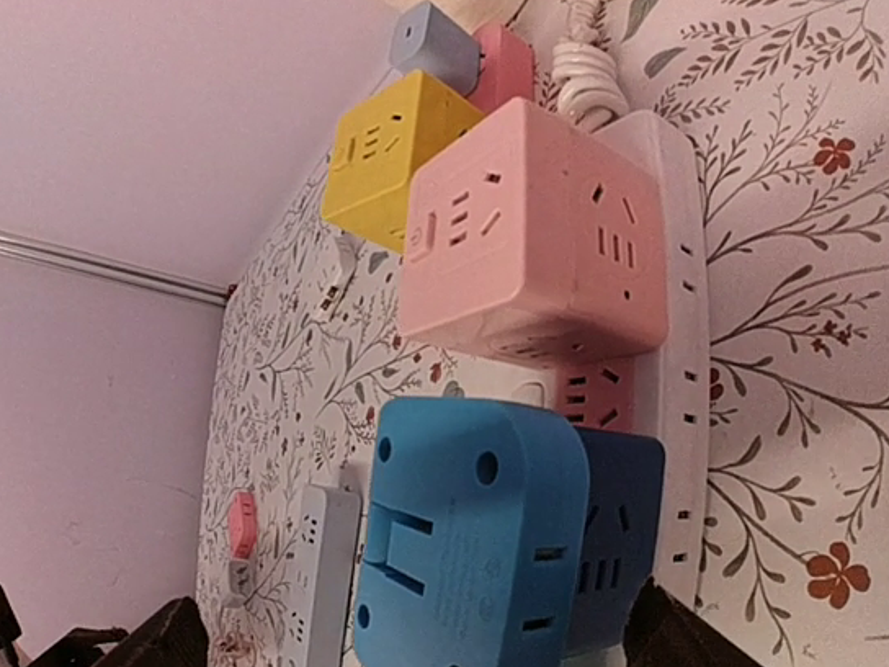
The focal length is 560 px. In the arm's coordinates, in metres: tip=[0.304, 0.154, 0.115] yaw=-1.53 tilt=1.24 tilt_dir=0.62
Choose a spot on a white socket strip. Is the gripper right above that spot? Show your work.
White socket strip: at (680, 267)
Spot straight below the gripper: (437, 629)
Error right in the picture: about 0.022 m
Error up in the picture: about 0.098 m
Picture right, in the arm's axes = (cos(yaw), sin(yaw)) = (cos(-1.53), sin(-1.53)) = (0.041, -0.999)
Picture up, in the arm's axes = (-sin(yaw), cos(yaw)) = (0.999, 0.041)
Move = error right * picture right + error up * picture up = 0.022 * (0.041, -0.999) + 0.098 * (0.999, 0.041) = (0.099, -0.018) m
Goal = tip + move = (0.304, 0.154) + (0.099, -0.018) = (0.403, 0.136) m
Distance to move = sqrt(0.099^2 + (-0.018)^2) = 0.101 m
Lined up (within 0.02 m)? 0.101 >= 0.02, so no
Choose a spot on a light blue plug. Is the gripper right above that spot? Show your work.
Light blue plug: at (473, 561)
Spot straight below the gripper: (437, 629)
Error right in the picture: about 0.012 m
Error up in the picture: about 0.013 m
Picture right, in the arm's axes = (cos(yaw), sin(yaw)) = (cos(-1.53), sin(-1.53)) = (0.041, -0.999)
Picture up, in the arm's axes = (-sin(yaw), cos(yaw)) = (0.999, 0.041)
Move = error right * picture right + error up * picture up = 0.012 * (0.041, -0.999) + 0.013 * (0.999, 0.041) = (0.013, -0.011) m
Goal = tip + move = (0.304, 0.154) + (0.013, -0.011) = (0.317, 0.143) m
Distance to move = sqrt(0.013^2 + (-0.011)^2) = 0.017 m
Lined up (within 0.02 m)? 0.017 < 0.02, so yes
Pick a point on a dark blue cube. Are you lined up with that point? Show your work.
Dark blue cube: at (623, 528)
Spot straight below the gripper: (437, 629)
Error right in the picture: about 0.008 m
Error up in the picture: about 0.020 m
Picture right, in the arm's axes = (cos(yaw), sin(yaw)) = (cos(-1.53), sin(-1.53)) = (0.041, -0.999)
Picture up, in the arm's axes = (-sin(yaw), cos(yaw)) = (0.999, 0.041)
Move = error right * picture right + error up * picture up = 0.008 * (0.041, -0.999) + 0.020 * (0.999, 0.041) = (0.020, -0.007) m
Goal = tip + move = (0.304, 0.154) + (0.020, -0.007) = (0.324, 0.147) m
Distance to move = sqrt(0.020^2 + (-0.007)^2) = 0.021 m
Lined up (within 0.02 m)? 0.021 >= 0.02, so no
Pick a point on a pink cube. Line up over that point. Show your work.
Pink cube: at (530, 236)
Spot straight below the gripper: (437, 629)
Error right in the picture: about 0.019 m
Error up in the picture: about 0.084 m
Picture right, in the arm's axes = (cos(yaw), sin(yaw)) = (cos(-1.53), sin(-1.53)) = (0.041, -0.999)
Picture up, in the arm's axes = (-sin(yaw), cos(yaw)) = (0.999, 0.041)
Move = error right * picture right + error up * picture up = 0.019 * (0.041, -0.999) + 0.084 * (0.999, 0.041) = (0.085, -0.016) m
Goal = tip + move = (0.304, 0.154) + (0.085, -0.016) = (0.389, 0.138) m
Distance to move = sqrt(0.085^2 + (-0.016)^2) = 0.086 m
Lined up before moving (within 0.02 m)? 0.086 >= 0.02, so no
